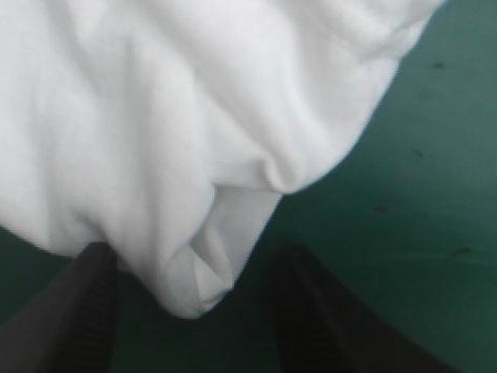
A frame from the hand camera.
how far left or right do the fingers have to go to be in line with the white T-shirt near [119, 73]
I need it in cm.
1.7cm left
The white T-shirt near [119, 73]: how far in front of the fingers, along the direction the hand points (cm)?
0.9cm
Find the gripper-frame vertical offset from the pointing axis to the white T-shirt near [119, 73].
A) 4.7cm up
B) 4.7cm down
A
